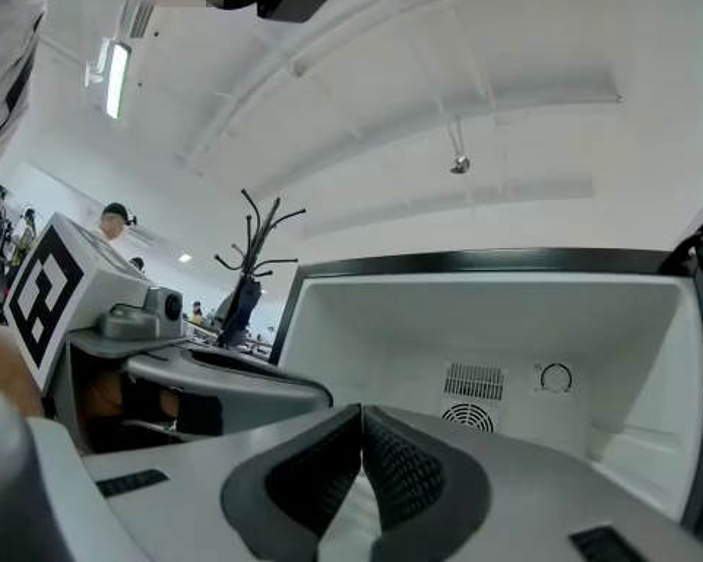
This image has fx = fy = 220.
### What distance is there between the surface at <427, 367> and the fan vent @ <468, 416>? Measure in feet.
approx. 0.3 feet

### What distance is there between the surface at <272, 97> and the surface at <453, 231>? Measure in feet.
approx. 11.7 feet

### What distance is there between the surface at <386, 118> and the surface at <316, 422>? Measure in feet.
approx. 10.5 feet

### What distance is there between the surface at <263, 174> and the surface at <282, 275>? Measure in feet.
approx. 7.8 feet

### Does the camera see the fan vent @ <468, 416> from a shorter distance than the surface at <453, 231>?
yep

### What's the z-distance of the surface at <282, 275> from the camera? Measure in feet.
approx. 17.2 feet

